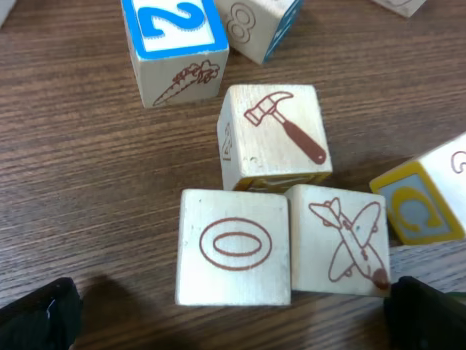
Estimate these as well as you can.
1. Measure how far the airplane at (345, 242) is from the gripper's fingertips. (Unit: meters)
about 0.04 m
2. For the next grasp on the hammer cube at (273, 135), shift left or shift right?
right
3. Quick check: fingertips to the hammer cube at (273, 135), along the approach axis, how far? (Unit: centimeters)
about 3 cm
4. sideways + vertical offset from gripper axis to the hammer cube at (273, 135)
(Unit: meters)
right 0.01 m and up 0.04 m
